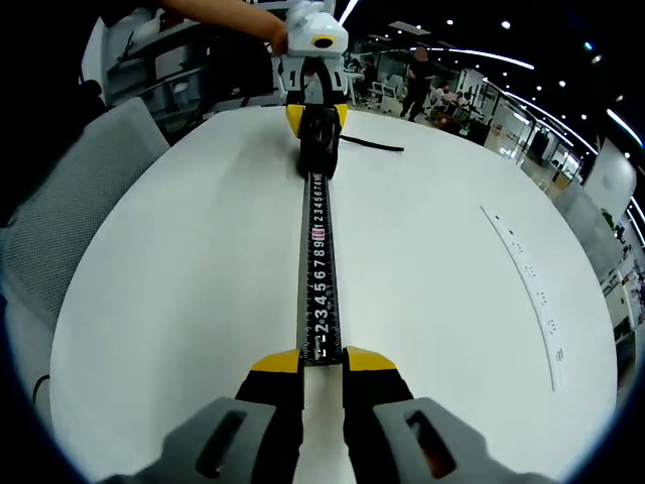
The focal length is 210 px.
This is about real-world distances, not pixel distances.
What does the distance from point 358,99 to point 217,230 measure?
15.989 feet

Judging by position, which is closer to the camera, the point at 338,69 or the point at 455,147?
the point at 338,69

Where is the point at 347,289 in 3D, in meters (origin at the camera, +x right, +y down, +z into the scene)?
(0.017, 0.031, 0.162)

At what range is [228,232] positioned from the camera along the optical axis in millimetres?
187

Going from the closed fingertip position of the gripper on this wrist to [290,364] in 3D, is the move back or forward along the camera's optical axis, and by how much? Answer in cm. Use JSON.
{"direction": "back", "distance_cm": 3.7}

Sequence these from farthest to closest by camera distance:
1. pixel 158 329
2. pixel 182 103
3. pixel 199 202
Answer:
1. pixel 182 103
2. pixel 199 202
3. pixel 158 329

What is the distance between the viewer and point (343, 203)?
0.229 metres

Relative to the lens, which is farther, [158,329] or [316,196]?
[316,196]

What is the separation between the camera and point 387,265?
0.592ft

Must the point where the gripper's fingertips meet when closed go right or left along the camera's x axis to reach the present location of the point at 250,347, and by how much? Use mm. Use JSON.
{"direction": "left", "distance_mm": 54}

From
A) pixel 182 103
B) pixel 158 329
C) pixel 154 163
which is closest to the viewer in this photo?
pixel 158 329

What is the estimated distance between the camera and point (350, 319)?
0.147 meters

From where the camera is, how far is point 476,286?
173mm

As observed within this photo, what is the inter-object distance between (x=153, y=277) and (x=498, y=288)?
0.344 meters

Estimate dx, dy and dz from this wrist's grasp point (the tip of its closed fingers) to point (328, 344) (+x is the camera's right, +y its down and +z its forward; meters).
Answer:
(-0.002, -0.003, -0.003)

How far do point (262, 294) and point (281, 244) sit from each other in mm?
51

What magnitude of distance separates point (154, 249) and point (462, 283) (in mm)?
305

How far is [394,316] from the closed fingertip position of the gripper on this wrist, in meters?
0.055

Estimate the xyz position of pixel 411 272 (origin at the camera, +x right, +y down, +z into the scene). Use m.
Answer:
(0.076, 0.020, 0.178)

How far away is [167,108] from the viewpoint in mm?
934

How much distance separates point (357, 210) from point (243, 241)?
121mm

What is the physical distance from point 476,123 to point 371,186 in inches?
210.14

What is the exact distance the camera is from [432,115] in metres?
3.691

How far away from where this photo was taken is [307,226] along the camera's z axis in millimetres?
187

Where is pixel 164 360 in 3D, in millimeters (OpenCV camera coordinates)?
(-116, 80, 106)

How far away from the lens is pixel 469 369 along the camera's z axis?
0.121 m
